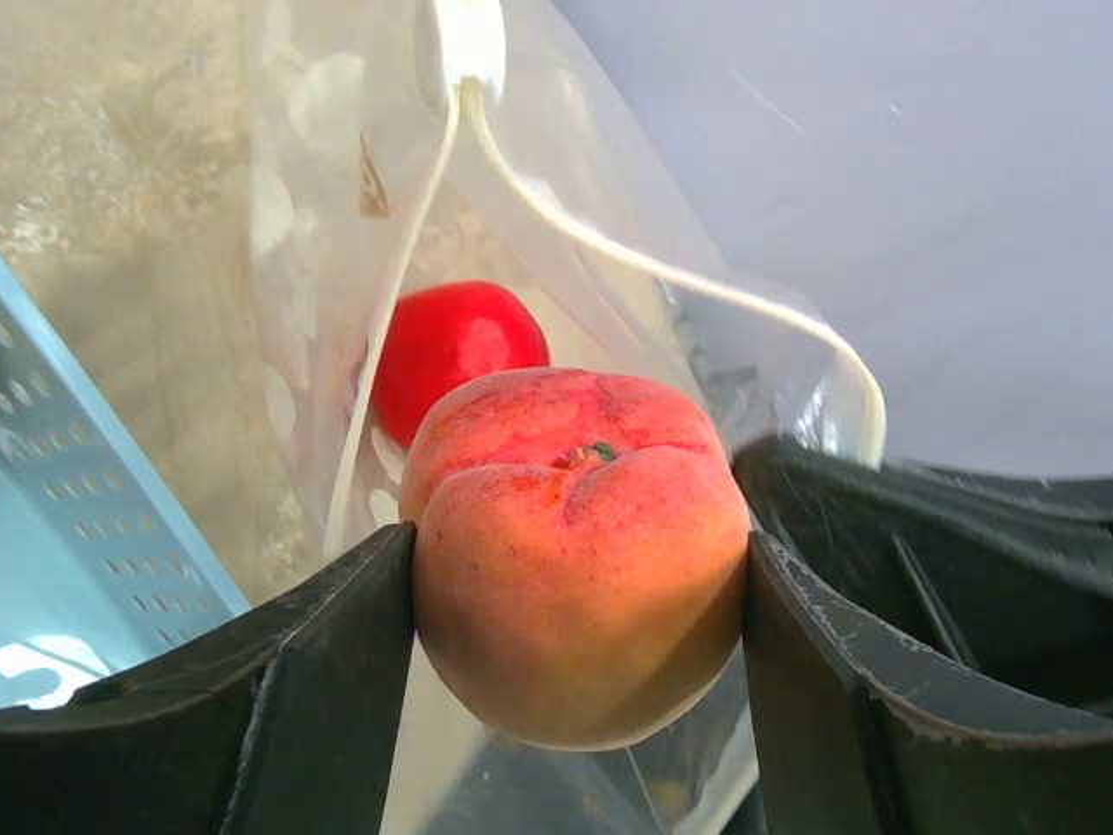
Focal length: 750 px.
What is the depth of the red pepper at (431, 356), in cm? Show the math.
True span ≈ 7.3 cm
Endpoints: (372, 392), (522, 303)
Span in pixels = √((522 - 372)² + (392 - 303)²) = 174 px
Depth = focal length × true span / span in pixels = 750 × 7.3 / 174 = 31.5 cm
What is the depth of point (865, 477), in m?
0.161
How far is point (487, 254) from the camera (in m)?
0.413
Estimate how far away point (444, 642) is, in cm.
12.4
